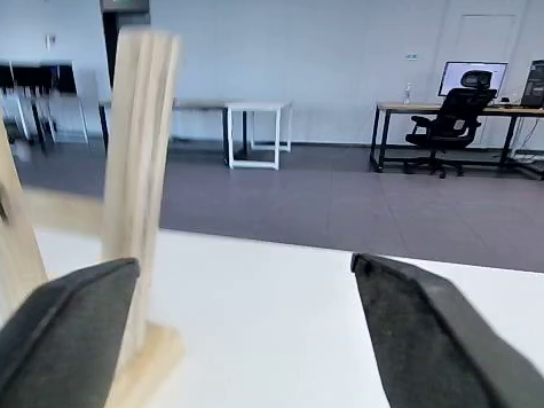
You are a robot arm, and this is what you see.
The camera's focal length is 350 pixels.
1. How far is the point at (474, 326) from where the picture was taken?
6.2 centimetres
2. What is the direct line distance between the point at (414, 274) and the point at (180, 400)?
21.7 centimetres
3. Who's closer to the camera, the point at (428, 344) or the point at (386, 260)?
The point at (428, 344)
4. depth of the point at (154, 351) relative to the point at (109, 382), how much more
17.2 centimetres
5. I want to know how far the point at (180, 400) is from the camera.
23.1 centimetres
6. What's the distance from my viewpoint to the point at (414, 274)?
7.6 centimetres
